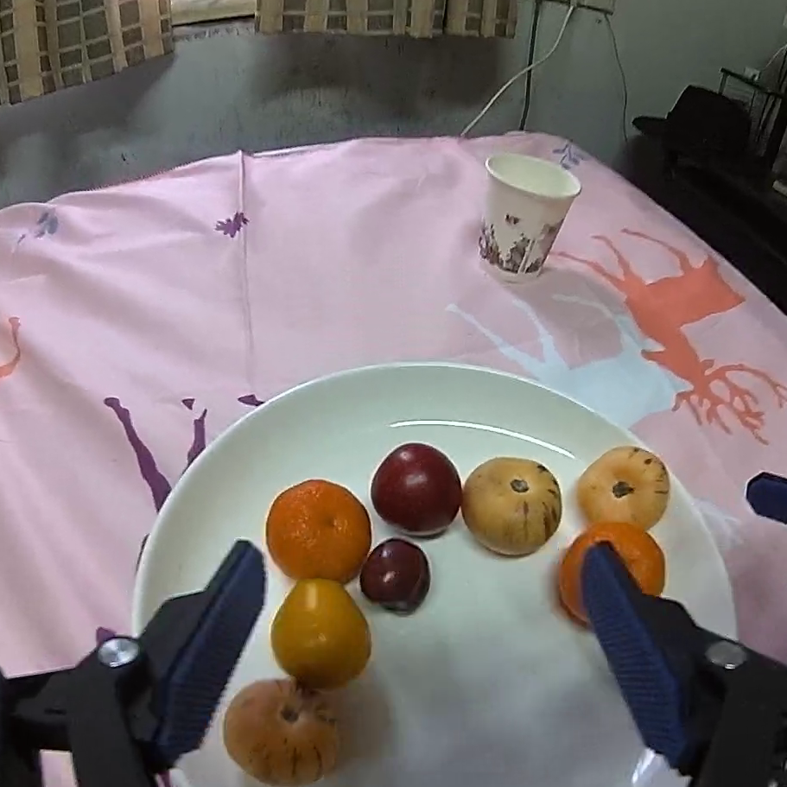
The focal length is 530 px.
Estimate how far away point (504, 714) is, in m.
0.19
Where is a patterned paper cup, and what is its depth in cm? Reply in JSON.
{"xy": [533, 192], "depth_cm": 33.2}
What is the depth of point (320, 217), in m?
0.43
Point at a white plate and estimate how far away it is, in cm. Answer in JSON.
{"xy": [495, 781], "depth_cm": 16.9}
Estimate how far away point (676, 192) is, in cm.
102.8
